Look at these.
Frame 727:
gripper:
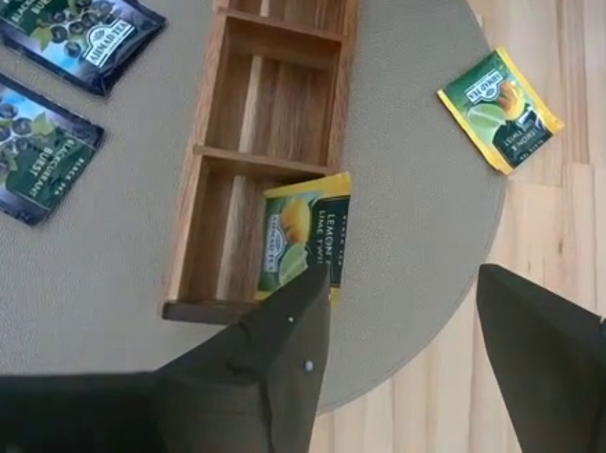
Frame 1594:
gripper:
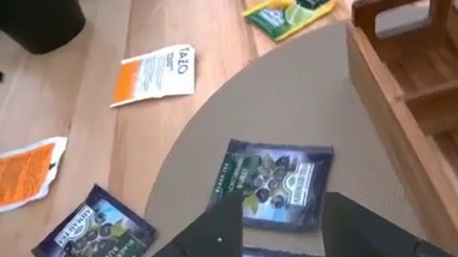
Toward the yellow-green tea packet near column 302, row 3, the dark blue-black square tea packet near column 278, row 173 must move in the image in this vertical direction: up.
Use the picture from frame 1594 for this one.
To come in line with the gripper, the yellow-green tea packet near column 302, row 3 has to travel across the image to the left.
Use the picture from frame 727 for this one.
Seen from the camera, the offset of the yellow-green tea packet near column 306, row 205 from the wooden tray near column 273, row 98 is 3 cm right, 7 cm down and 5 cm back.
